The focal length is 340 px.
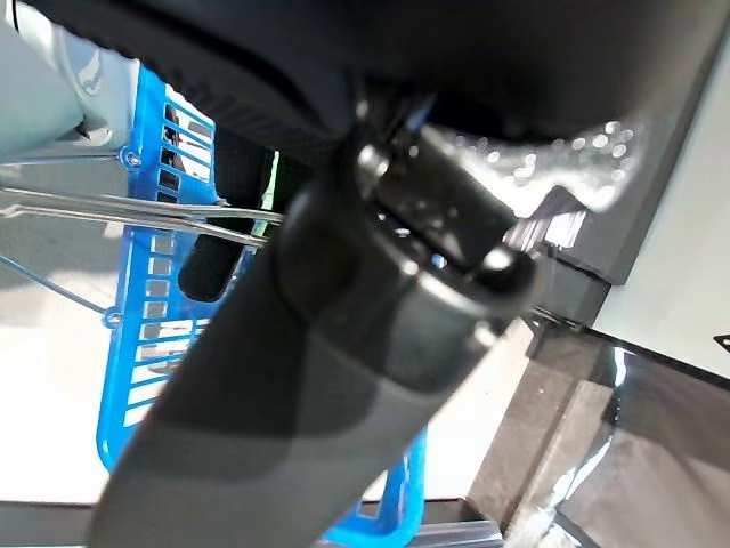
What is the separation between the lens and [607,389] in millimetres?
867

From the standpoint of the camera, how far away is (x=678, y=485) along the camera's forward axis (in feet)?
2.566

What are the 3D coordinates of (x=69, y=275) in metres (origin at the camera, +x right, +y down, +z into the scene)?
(-0.407, -0.021, 0.457)

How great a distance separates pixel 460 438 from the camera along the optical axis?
0.900 m

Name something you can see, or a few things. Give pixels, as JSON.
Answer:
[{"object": "wire handle", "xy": [127, 204]}]

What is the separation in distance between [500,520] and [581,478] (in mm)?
245

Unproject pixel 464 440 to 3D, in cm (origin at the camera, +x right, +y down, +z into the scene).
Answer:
(24.6, 39.2, 91.1)

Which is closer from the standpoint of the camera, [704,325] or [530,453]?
[704,325]

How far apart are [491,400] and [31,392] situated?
921mm

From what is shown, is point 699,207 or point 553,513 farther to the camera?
point 553,513

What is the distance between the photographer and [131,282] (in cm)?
28.6

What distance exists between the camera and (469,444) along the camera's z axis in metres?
0.923

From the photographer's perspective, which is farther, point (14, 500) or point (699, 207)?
point (699, 207)

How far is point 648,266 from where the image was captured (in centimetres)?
70.9

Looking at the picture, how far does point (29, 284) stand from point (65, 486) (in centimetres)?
31.5

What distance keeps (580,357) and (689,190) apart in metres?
0.416

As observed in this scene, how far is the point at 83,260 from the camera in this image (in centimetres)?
46.0

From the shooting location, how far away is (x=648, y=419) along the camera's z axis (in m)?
0.861
